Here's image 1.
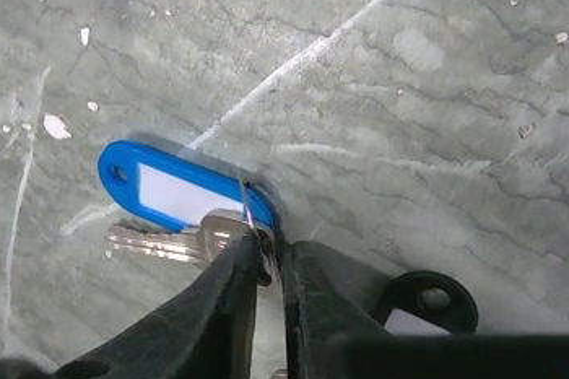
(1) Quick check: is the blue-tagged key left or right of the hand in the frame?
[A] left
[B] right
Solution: [A] left
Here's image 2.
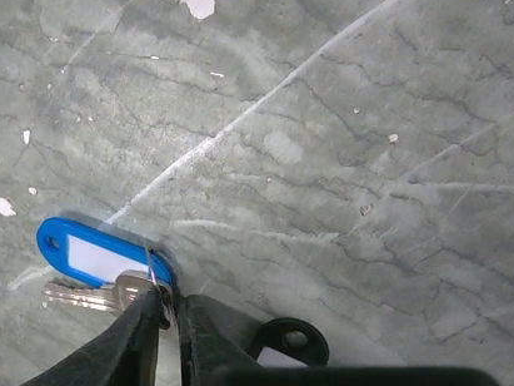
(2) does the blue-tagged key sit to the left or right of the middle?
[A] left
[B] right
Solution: [A] left
